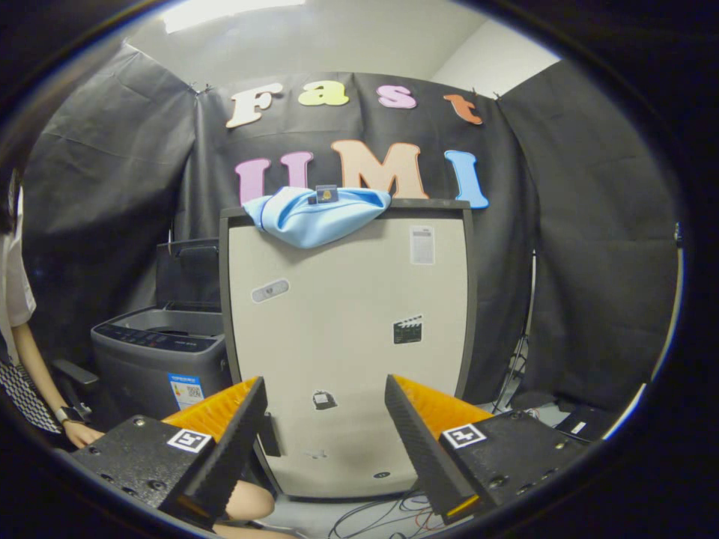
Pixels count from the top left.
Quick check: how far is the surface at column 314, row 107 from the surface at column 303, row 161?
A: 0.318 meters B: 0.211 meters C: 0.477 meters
A
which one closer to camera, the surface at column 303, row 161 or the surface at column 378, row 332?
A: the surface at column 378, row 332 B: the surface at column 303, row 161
A
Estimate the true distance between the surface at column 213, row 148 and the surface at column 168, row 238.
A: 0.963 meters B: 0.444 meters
B
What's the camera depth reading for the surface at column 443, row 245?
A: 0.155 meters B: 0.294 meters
B
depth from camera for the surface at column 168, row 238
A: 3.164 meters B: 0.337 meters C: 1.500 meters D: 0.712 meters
D
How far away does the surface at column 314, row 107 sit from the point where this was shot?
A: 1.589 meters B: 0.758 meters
B
